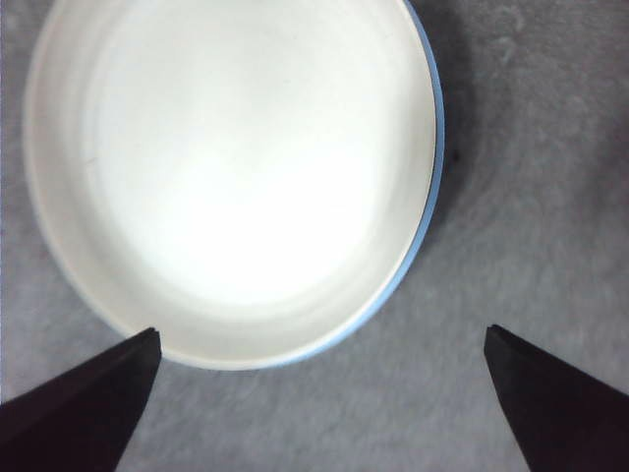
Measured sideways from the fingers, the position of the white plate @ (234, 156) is 1.8 inches to the left.
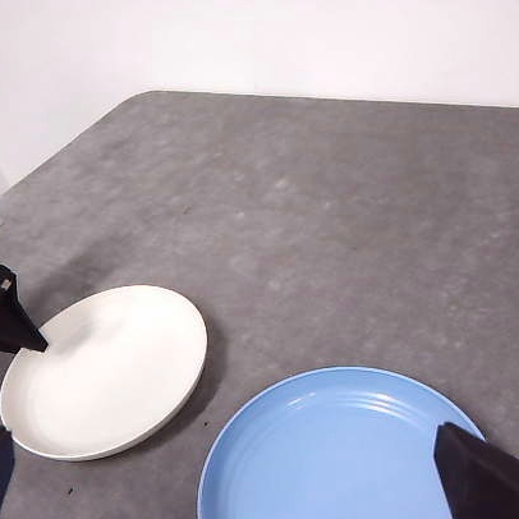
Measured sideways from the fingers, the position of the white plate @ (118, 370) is 4.0 inches to the left.
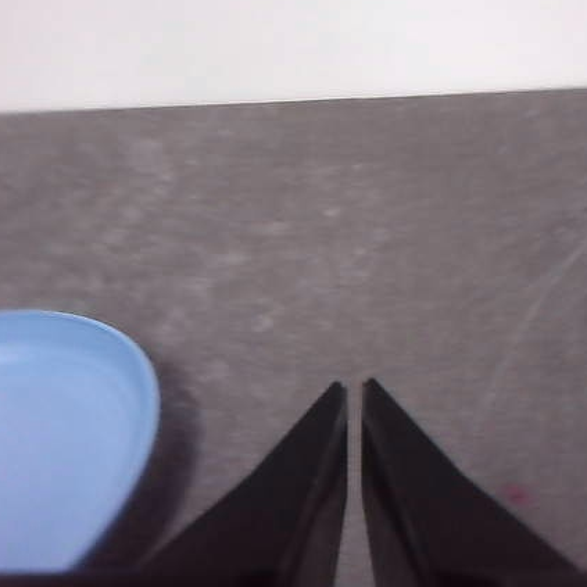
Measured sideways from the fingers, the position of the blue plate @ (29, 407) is 6.2 inches to the left.
